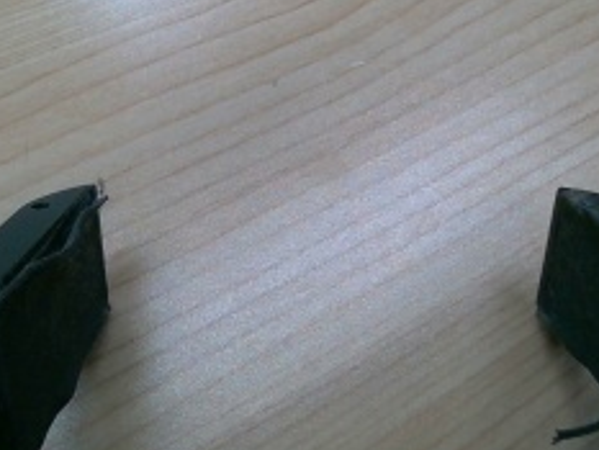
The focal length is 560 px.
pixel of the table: (340, 68)
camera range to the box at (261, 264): not in this picture
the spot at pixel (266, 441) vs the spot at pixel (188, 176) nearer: the spot at pixel (266, 441)
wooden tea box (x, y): wooden tea box not visible
